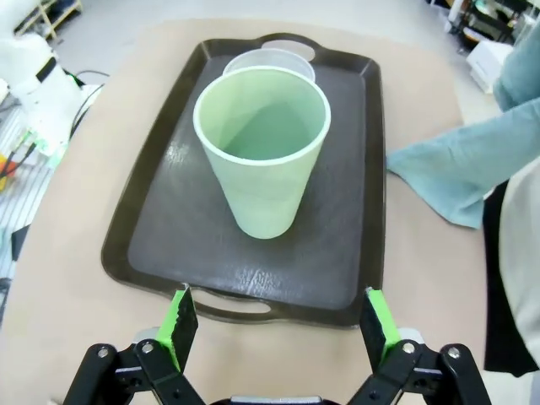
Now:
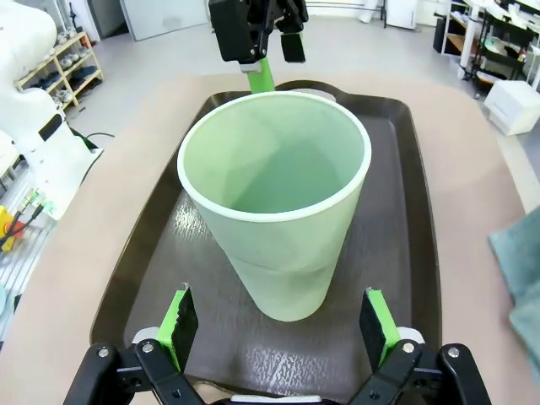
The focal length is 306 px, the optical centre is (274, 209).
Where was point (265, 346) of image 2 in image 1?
[245, 259]
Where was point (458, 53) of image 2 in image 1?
[448, 7]
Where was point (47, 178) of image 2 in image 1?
[41, 118]
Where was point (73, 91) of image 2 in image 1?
[52, 24]
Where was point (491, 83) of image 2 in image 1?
[476, 41]
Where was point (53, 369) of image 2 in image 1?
[64, 290]
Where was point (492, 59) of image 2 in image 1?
[481, 19]
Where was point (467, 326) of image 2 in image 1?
[407, 255]
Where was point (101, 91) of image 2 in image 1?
[80, 23]
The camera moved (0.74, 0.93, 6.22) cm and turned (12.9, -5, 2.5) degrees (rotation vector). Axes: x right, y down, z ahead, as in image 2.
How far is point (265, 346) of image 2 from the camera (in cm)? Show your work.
Match in image 1: (245, 259)
Lens distortion: too large to triangulate
Depth ≈ 22.5 cm
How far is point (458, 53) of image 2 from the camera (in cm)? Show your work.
Match in image 1: (448, 7)
Lens distortion: too large to triangulate
Depth ≈ 227.5 cm
